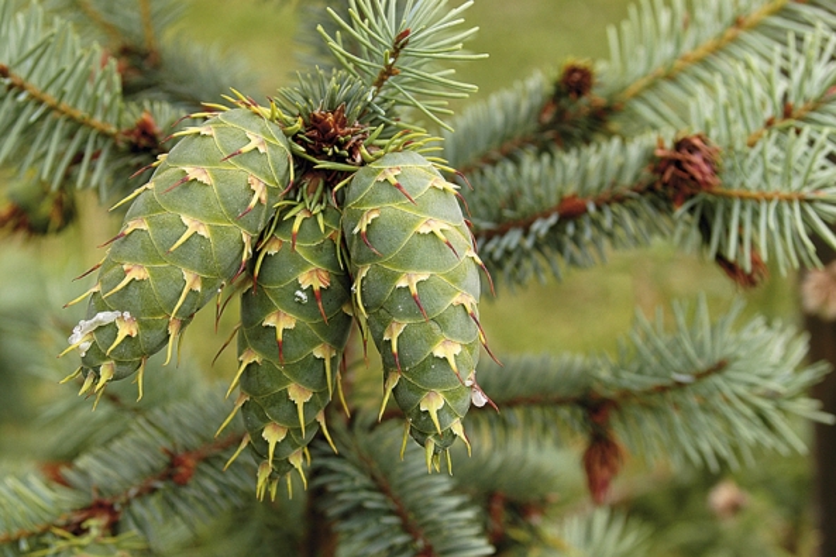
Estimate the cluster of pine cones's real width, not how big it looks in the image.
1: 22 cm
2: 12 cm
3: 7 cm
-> 3: 7 cm
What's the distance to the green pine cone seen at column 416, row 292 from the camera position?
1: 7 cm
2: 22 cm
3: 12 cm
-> 2: 22 cm
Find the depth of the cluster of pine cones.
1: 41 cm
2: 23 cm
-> 2: 23 cm
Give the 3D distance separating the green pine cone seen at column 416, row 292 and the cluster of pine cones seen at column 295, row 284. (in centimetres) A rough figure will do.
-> 3 cm.
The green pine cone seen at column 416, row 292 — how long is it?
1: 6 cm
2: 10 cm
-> 1: 6 cm
